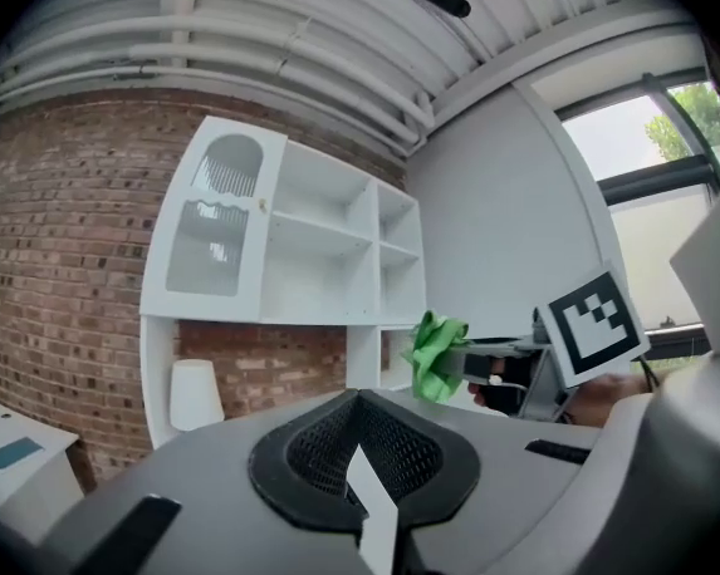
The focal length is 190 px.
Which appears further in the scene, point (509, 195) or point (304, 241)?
point (509, 195)

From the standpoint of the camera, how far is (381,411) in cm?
8.1

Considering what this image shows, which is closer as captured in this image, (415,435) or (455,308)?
(415,435)

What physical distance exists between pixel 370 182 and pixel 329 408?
91.5 centimetres

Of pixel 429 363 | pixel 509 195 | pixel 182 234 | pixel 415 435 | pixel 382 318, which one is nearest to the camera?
pixel 415 435

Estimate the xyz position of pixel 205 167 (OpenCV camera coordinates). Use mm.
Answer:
(-441, -356, 405)

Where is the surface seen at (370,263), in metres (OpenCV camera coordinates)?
(0.040, -0.098, 0.751)

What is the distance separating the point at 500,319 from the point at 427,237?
27.75 inches

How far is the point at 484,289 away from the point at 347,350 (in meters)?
0.797

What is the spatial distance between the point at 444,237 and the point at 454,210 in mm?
193

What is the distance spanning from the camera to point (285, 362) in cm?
76.4

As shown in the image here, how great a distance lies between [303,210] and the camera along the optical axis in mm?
828

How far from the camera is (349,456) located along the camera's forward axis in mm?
84

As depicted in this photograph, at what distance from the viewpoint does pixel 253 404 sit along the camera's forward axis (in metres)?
0.648

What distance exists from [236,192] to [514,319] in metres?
1.247

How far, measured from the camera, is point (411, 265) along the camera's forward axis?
3.115 ft

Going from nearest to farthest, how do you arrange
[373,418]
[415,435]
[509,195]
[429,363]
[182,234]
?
[415,435] → [373,418] → [429,363] → [182,234] → [509,195]

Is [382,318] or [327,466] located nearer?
[327,466]

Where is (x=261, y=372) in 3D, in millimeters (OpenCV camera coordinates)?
(-412, 356, 698)

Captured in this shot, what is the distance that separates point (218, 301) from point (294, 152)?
2.012 ft

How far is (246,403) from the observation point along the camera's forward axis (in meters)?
0.635

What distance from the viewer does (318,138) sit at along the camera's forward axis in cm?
103.5

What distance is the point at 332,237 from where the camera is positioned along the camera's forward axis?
0.705m
